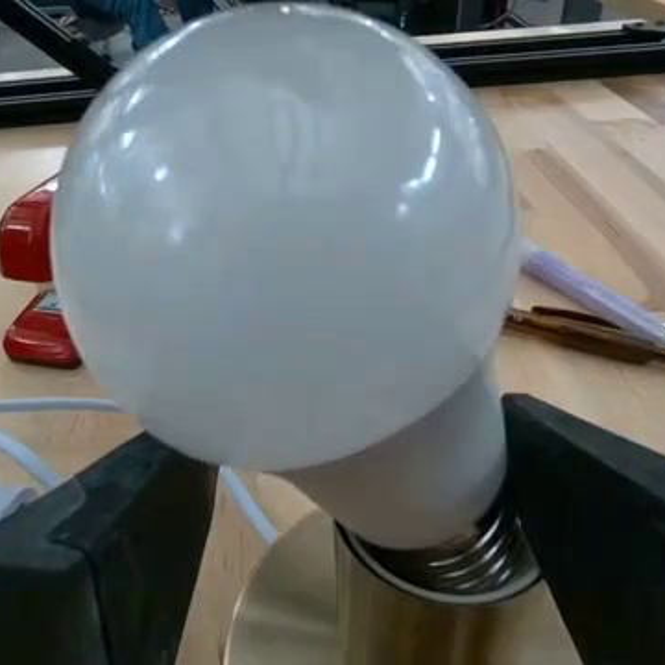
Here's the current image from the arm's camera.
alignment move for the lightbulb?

left by 12 millimetres, then up by 43 millimetres

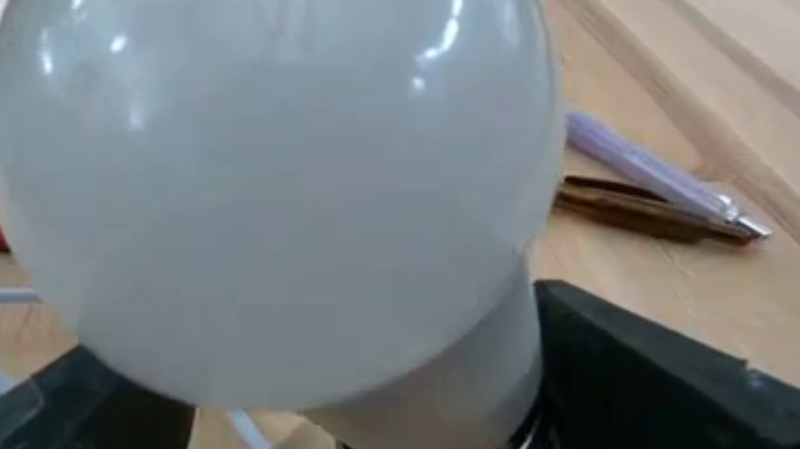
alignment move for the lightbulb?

left by 12 millimetres, then up by 43 millimetres

